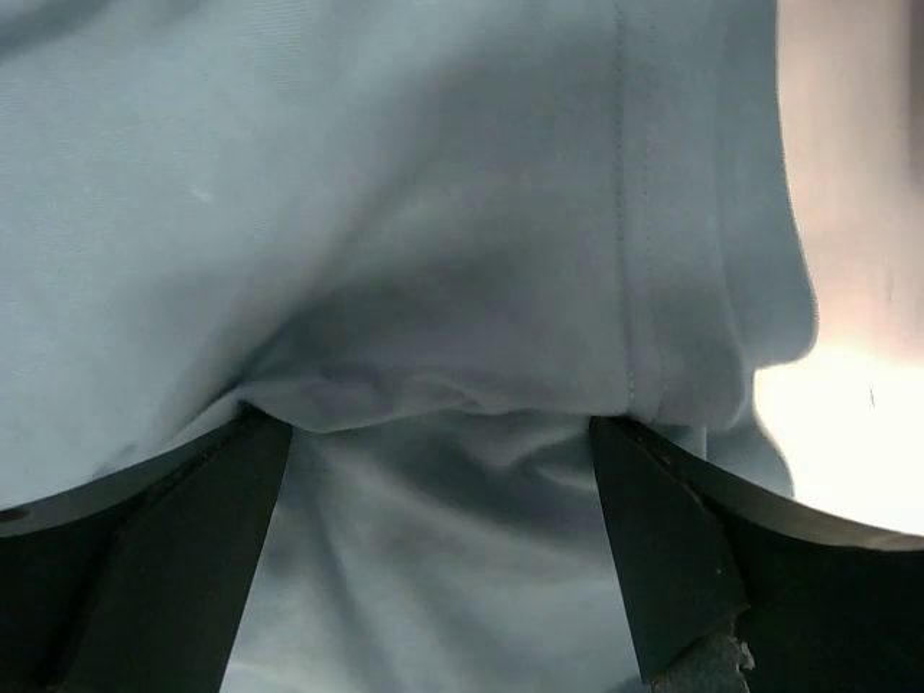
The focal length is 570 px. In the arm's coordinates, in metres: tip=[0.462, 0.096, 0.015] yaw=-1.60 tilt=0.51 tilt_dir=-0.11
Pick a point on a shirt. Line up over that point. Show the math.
Shirt: at (361, 189)
Spot straight below the gripper: (438, 418)
Error right in the picture: about -0.016 m
Error up in the picture: about 0.060 m
Picture right, in the arm's axes = (cos(yaw), sin(yaw)) = (cos(-1.60), sin(-1.60)) = (-0.029, -1.000)
Picture up, in the arm's axes = (-sin(yaw), cos(yaw)) = (1.000, -0.029)
Move = error right * picture right + error up * picture up = -0.016 * (-0.029, -1.000) + 0.060 * (1.000, -0.029) = (0.060, 0.014) m
Goal = tip + move = (0.462, 0.096) + (0.060, 0.014) = (0.522, 0.110) m
Length of the move = sqrt(0.060^2 + 0.014^2) = 0.062 m
Already lined up (within 0.02 m)? 0.062 >= 0.02, so no
